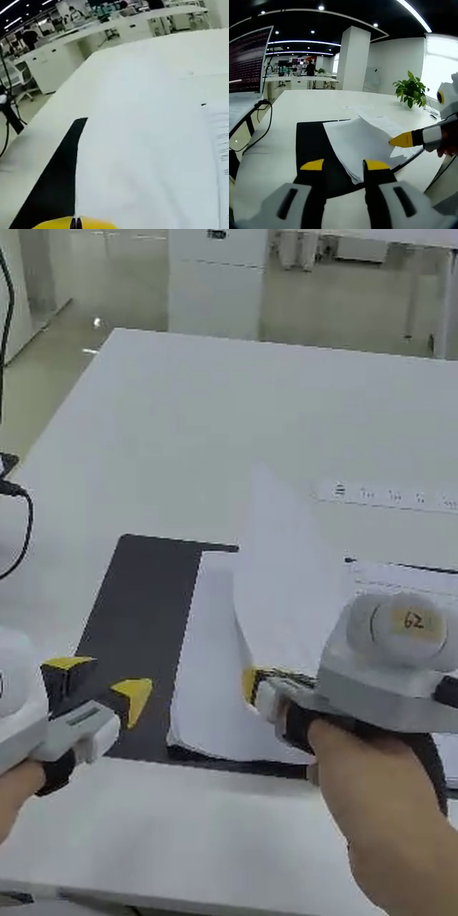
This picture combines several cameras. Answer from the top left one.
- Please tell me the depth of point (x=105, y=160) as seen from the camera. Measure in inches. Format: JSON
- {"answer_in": 12.0}
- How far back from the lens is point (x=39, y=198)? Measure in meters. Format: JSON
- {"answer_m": 0.269}
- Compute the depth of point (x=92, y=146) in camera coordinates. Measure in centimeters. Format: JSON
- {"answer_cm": 34.8}
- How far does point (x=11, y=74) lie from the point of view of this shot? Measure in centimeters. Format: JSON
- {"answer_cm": 278.9}
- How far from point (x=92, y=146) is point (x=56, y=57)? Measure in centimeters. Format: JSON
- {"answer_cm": 238.9}
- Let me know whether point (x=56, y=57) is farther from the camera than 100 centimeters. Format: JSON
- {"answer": true}
